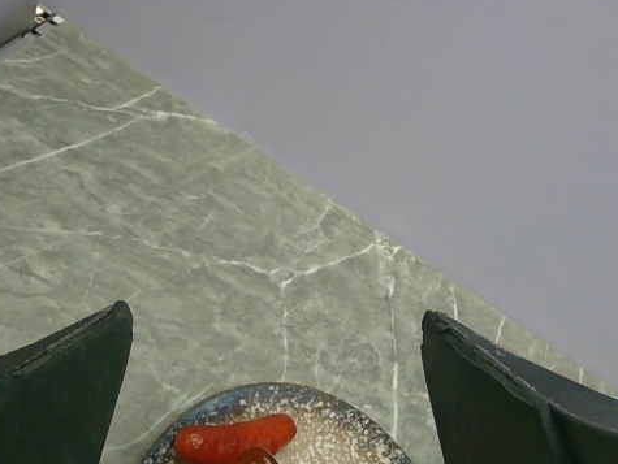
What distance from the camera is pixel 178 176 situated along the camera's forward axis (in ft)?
1.62

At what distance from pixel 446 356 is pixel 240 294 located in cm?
34.1

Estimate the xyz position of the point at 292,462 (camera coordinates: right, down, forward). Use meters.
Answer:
(-0.013, 0.175, 0.377)

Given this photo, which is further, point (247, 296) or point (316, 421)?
point (247, 296)

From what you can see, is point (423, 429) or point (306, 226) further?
point (306, 226)

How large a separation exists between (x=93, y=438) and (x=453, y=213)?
1.728 ft

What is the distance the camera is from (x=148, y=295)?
40.1cm

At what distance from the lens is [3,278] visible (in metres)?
0.34

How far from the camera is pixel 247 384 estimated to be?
404 mm

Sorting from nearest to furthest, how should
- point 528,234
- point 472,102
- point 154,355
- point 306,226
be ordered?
1. point 154,355
2. point 472,102
3. point 306,226
4. point 528,234

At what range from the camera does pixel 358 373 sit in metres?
0.48

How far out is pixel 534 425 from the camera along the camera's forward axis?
7.9 centimetres

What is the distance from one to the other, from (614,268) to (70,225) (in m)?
0.58

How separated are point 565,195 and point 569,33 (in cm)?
17.2

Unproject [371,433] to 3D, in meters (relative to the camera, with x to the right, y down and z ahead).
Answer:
(0.053, 0.170, 0.422)

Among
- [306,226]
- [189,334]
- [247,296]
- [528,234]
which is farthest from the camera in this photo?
[528,234]

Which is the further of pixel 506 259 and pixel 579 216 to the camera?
pixel 506 259

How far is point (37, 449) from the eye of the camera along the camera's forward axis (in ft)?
0.31

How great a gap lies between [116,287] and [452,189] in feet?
1.22

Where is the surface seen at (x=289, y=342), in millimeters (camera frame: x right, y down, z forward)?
(-18, 99, 452)

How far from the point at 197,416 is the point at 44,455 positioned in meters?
0.27

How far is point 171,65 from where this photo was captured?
0.55m

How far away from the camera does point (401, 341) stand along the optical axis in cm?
53.3
